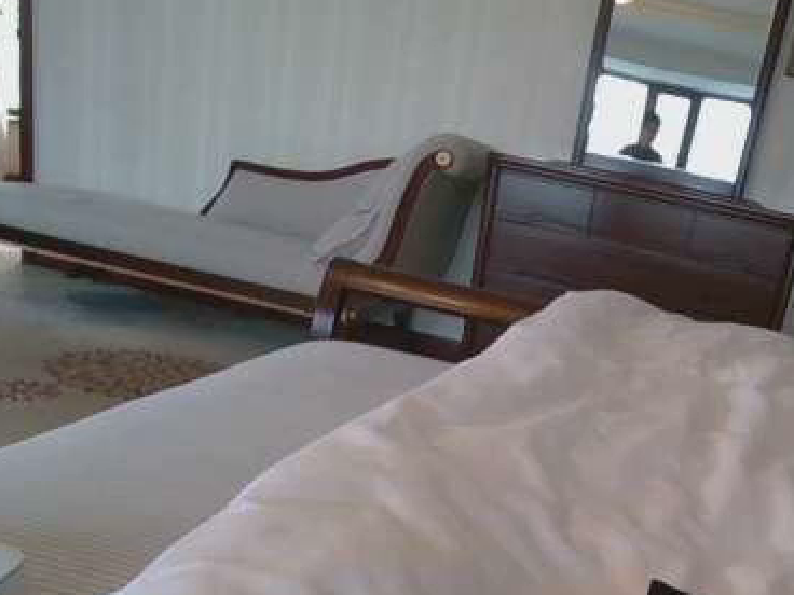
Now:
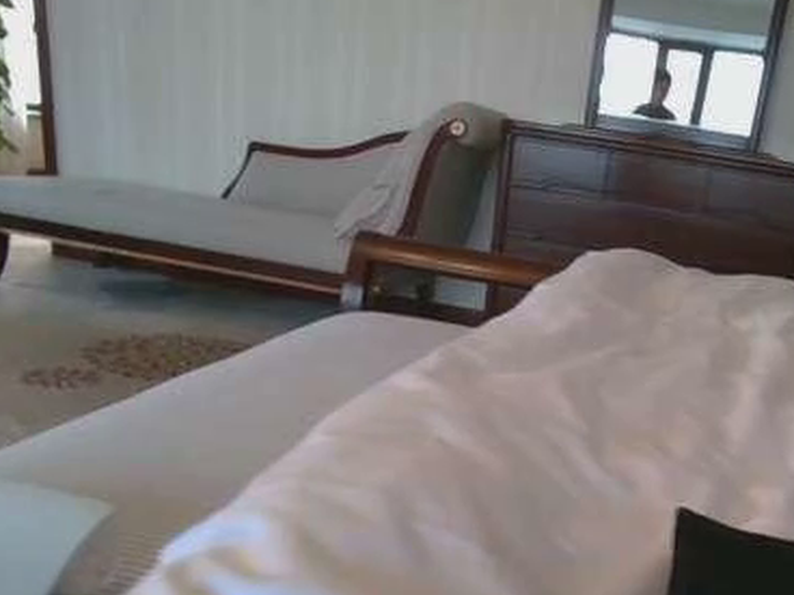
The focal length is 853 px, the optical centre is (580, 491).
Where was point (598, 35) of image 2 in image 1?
[589, 75]
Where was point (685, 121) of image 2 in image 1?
[671, 164]
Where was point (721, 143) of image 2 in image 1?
[706, 188]
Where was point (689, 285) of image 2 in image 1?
[669, 332]
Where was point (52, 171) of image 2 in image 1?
[28, 178]
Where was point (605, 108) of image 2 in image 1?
[592, 147]
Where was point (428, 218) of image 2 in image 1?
[408, 247]
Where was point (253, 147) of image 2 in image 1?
[235, 166]
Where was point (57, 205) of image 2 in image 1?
[27, 213]
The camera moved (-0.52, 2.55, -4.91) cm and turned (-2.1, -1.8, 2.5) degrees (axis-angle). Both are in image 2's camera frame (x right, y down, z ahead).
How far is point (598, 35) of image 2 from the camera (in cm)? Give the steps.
Same point in image 1: (589, 75)
Lens distortion: small
With the camera's turn undone = (589, 75) rotated by (2.1, 1.8, -2.5) degrees = (597, 35)
Disparity in x = 597 - 598 = -1 px, too small to triangulate
Estimated depth ≈ 328.3 cm
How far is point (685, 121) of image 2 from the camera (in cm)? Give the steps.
Same point in image 1: (671, 164)
Lens distortion: small
With the camera's turn undone = (671, 164) rotated by (2.1, 1.8, -2.5) degrees = (684, 122)
Disparity in x = 684 - 685 = -1 px, too small to triangulate
Estimated depth ≈ 338.7 cm
